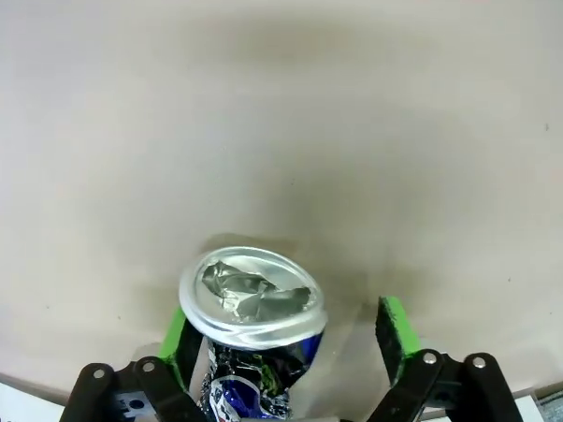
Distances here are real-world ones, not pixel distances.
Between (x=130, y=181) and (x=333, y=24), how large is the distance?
0.347 ft

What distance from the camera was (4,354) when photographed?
165 millimetres

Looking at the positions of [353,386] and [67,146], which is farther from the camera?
[353,386]

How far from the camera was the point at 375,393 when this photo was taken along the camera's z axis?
0.18 m

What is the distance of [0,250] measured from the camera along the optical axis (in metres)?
0.14

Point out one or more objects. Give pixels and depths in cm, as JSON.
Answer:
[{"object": "crushed black can", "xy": [251, 374], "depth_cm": 12.2}]

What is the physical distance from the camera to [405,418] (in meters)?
0.08

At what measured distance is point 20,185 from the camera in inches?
5.22

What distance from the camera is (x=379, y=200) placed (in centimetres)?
14.2

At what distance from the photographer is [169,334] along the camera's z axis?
0.392ft

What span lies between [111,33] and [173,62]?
0.03 m

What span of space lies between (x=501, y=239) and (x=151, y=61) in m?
0.19

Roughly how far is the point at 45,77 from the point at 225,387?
6.17 inches

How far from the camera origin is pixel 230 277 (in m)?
0.13

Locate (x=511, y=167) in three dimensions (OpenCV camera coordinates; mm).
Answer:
(113, -22, 139)

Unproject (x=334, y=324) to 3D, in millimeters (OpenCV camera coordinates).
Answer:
(26, 56, 160)

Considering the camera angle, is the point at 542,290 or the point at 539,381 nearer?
the point at 542,290

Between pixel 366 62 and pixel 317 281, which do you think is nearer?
pixel 366 62
